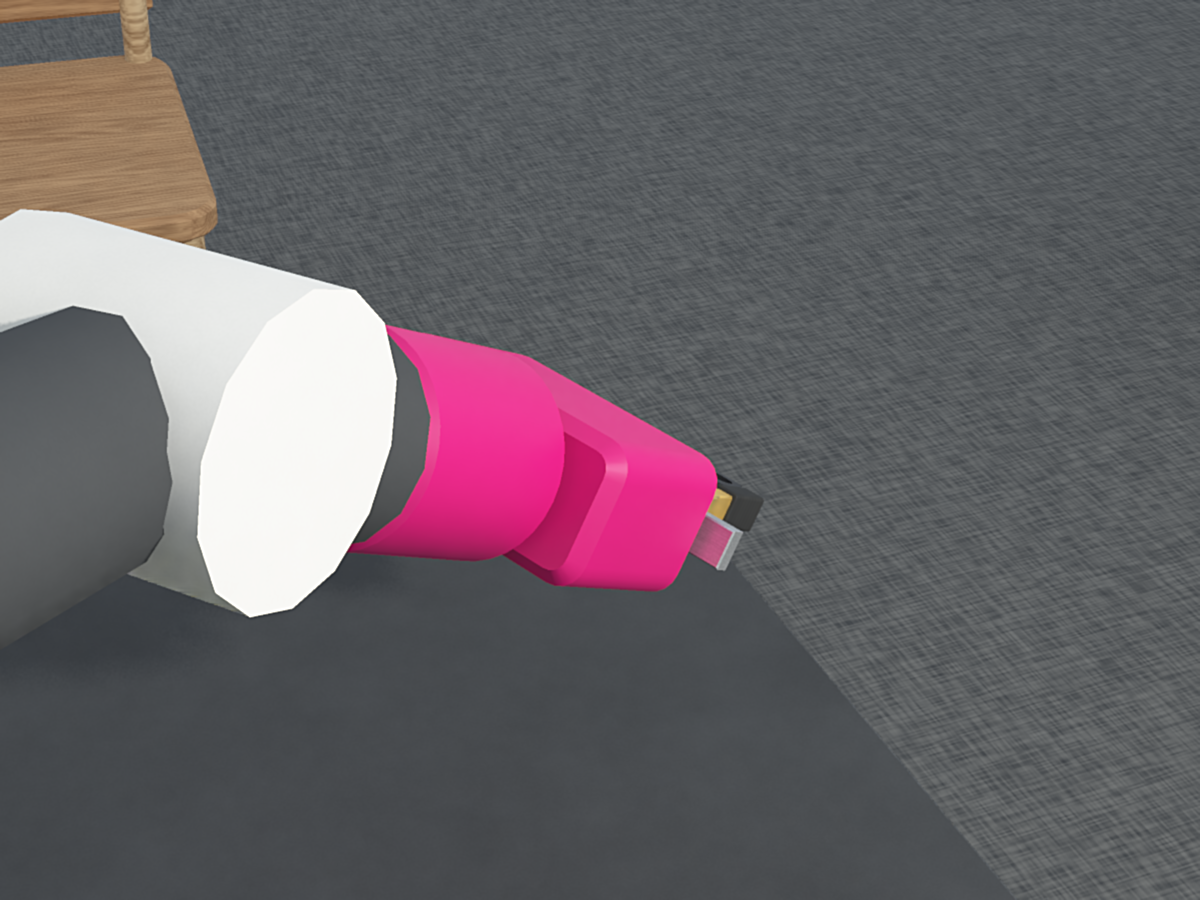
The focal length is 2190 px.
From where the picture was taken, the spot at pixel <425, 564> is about 916 mm away.
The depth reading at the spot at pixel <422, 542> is 589 mm.
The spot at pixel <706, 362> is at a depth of 2704 mm.
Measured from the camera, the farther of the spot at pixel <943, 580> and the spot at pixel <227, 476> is the spot at pixel <943, 580>.
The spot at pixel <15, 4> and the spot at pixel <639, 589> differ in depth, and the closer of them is the spot at pixel <639, 589>.
